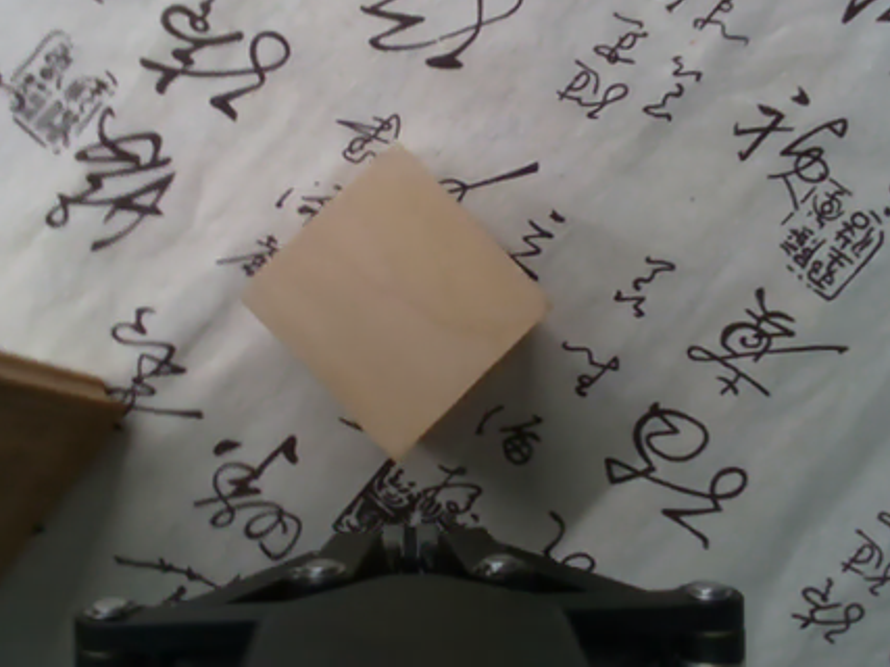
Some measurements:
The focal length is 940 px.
### Determine the physical width of the wooden block.
(A) 10.6 cm
(B) 6.0 cm
(C) 3.4 cm
(B) 6.0 cm

### Between the patterned cloth and the wooden block, which is nearer the lens?
(A) the patterned cloth
(B) the wooden block
(B) the wooden block

